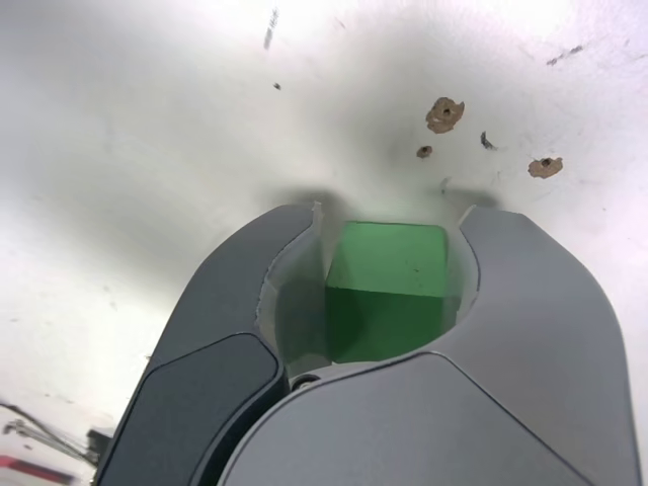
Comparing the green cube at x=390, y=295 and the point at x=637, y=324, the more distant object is the point at x=637, y=324.
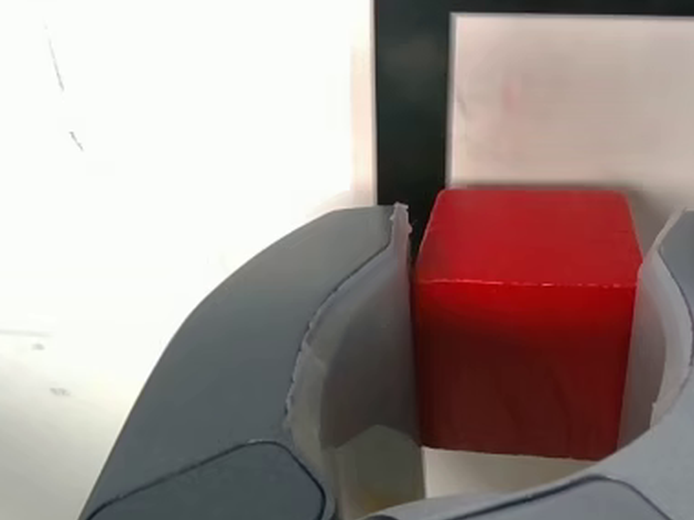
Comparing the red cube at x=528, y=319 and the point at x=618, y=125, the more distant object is the point at x=618, y=125.
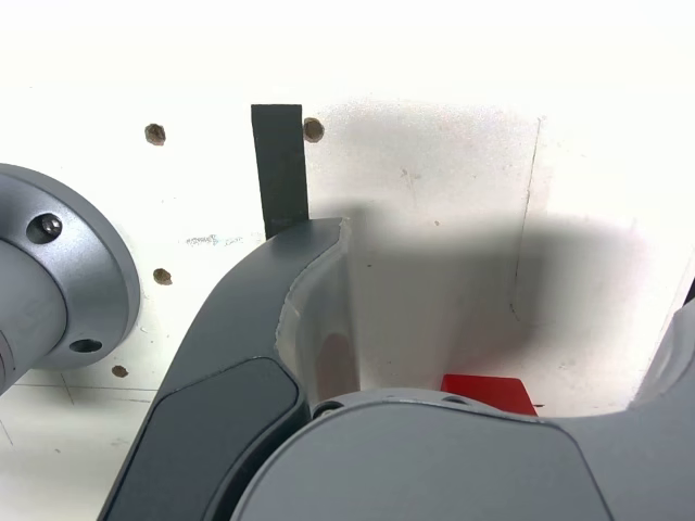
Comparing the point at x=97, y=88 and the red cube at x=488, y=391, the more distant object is the red cube at x=488, y=391.
